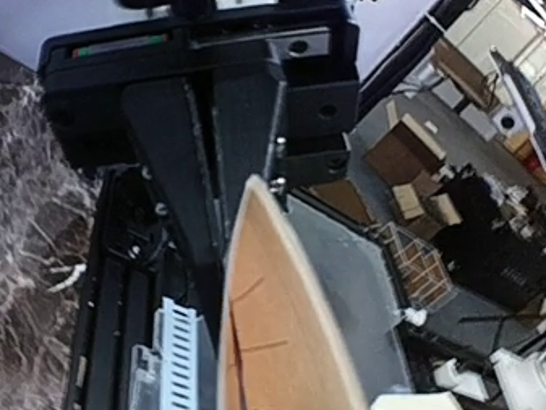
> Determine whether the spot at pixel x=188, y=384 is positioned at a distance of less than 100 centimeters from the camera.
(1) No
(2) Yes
2
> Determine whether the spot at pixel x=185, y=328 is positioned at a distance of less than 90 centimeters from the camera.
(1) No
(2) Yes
2
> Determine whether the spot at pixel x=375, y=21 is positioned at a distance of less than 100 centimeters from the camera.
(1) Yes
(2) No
1
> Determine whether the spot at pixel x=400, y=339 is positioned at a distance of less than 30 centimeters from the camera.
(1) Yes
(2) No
2
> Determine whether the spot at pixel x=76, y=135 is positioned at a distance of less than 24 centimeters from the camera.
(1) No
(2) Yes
2
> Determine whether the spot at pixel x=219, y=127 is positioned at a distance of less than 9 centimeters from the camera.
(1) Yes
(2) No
2
